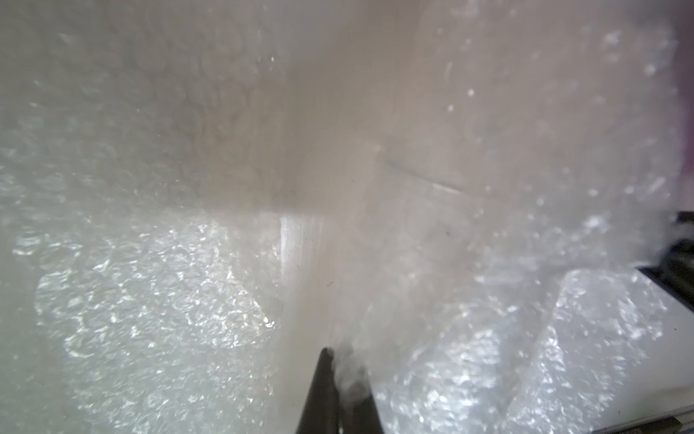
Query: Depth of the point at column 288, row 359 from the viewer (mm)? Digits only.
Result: 164
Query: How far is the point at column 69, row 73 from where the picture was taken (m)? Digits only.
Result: 0.085
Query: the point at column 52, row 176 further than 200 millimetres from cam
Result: No
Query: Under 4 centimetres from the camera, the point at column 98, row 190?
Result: No
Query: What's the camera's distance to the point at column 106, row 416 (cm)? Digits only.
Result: 14.6
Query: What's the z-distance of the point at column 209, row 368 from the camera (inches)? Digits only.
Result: 5.9
